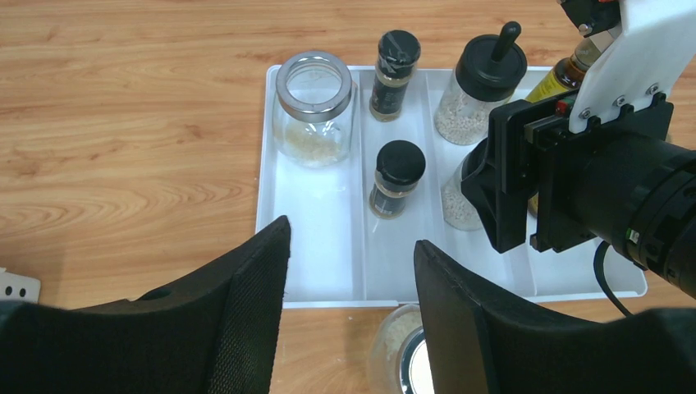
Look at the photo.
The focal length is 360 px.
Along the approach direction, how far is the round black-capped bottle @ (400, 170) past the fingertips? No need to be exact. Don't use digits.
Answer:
Five inches.
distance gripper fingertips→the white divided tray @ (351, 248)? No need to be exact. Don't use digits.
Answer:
Nine inches.
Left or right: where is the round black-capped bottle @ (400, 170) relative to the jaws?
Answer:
Right.
